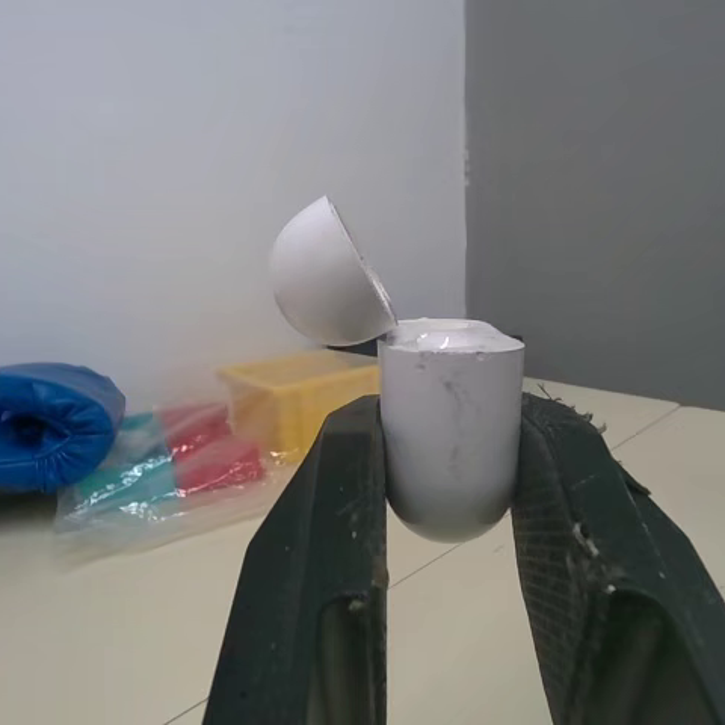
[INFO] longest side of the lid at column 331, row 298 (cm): 1.9
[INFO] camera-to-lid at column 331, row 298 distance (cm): 8.2
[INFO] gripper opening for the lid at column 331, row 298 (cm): 1.4
